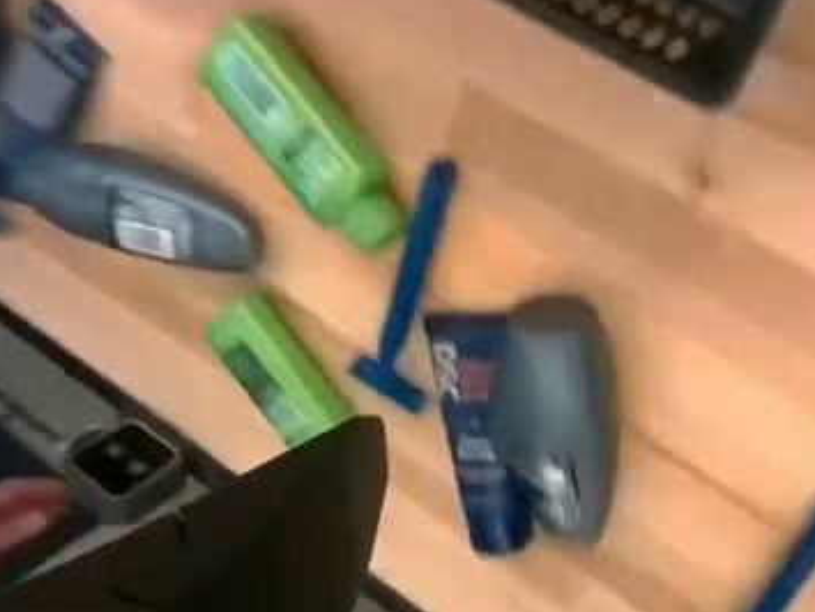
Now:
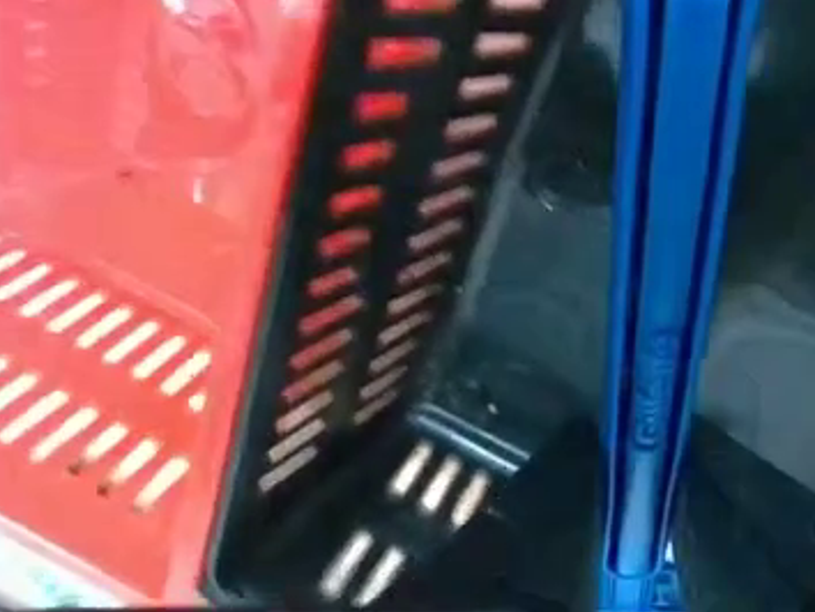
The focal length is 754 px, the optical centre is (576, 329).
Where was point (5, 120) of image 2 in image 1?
out of view
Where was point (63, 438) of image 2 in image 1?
out of view
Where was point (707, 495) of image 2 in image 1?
on the gripper
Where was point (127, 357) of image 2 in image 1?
out of view
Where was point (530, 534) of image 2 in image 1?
on the gripper
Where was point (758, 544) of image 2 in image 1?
on the gripper
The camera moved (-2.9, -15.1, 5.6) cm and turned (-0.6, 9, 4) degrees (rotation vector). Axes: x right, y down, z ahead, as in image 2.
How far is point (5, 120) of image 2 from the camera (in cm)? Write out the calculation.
Same point in image 1: out of view, so can't triangulate
Depth by eye ≈ 16.0 cm
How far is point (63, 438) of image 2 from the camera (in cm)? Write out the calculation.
Same point in image 1: out of view, so can't triangulate
Depth by eye ≈ 14.2 cm
